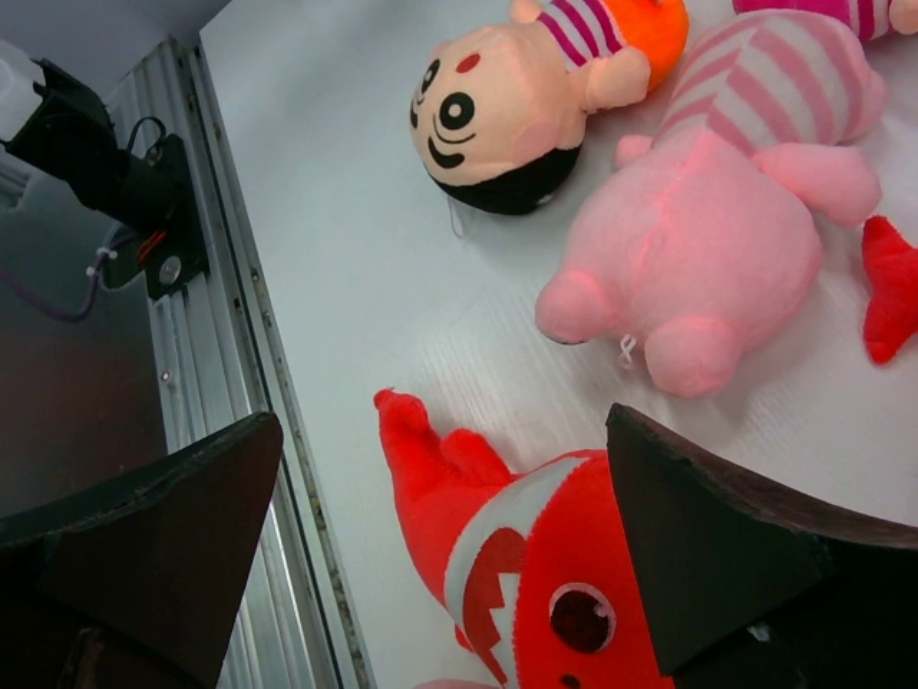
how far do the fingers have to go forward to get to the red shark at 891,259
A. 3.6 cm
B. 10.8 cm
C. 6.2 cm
B
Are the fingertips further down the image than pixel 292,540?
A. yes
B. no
B
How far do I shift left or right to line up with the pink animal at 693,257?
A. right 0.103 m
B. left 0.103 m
A
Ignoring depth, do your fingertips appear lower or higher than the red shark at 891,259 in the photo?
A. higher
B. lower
B
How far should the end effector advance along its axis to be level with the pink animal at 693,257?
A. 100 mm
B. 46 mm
A
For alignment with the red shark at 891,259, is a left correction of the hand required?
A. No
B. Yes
A
